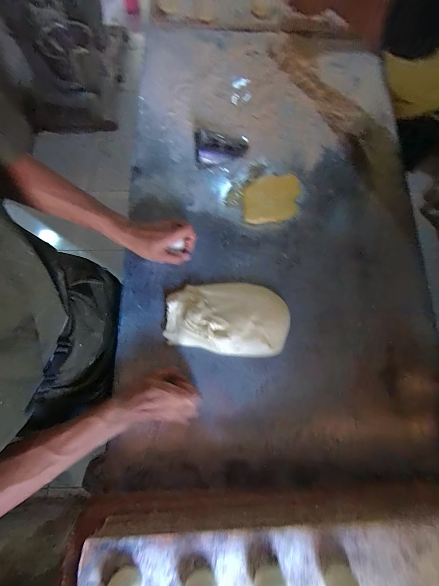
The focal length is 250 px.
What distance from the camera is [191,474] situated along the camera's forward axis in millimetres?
437

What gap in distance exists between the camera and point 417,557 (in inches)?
13.19

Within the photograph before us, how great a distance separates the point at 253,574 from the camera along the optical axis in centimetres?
32.2

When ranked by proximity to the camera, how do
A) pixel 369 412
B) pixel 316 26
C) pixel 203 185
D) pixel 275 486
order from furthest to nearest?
pixel 316 26 → pixel 203 185 → pixel 369 412 → pixel 275 486

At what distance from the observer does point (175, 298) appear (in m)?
0.482

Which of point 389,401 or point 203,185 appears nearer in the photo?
point 389,401

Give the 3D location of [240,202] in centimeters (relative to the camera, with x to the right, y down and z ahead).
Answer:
(4.7, -20.1, 55.9)

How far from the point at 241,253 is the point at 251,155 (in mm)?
252

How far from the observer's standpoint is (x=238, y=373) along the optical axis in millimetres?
472

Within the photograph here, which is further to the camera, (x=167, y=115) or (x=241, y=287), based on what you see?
(x=167, y=115)

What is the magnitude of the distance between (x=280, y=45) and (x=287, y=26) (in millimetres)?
100

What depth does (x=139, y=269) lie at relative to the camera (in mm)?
512

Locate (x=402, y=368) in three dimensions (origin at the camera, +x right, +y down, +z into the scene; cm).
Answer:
(35.8, 14.8, 49.3)

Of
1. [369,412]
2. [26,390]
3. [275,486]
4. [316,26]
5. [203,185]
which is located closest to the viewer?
[26,390]

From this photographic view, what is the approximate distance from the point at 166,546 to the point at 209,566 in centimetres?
5.9

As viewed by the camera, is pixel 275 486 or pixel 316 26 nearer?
pixel 275 486

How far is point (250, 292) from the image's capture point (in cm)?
48.9

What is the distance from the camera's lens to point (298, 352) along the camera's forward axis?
1.616 feet

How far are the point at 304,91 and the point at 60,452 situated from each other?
0.907 meters

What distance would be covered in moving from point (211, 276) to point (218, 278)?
0.050ft

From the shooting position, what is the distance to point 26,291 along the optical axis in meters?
0.302

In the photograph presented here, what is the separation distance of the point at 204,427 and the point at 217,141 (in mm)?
603

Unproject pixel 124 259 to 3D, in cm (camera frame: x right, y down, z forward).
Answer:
(-19.3, -6.8, 51.6)
